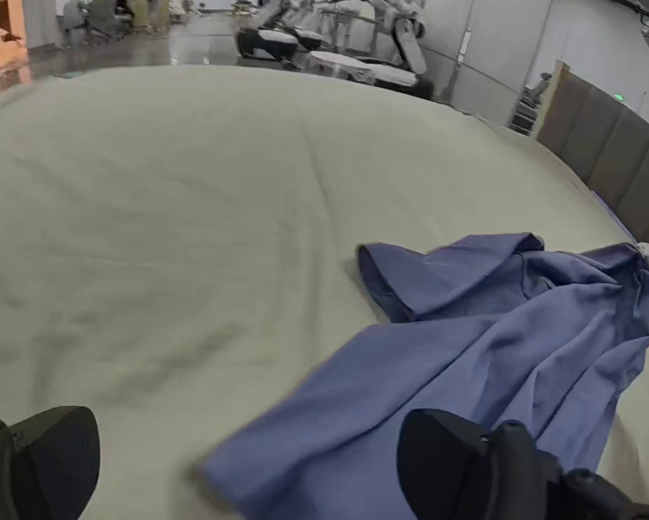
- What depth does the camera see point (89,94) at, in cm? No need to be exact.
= 46
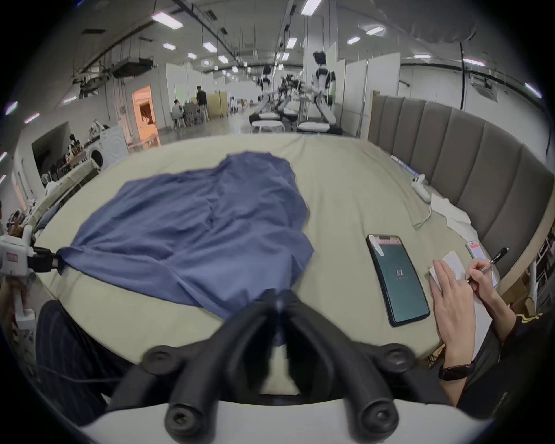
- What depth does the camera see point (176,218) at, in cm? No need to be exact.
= 30
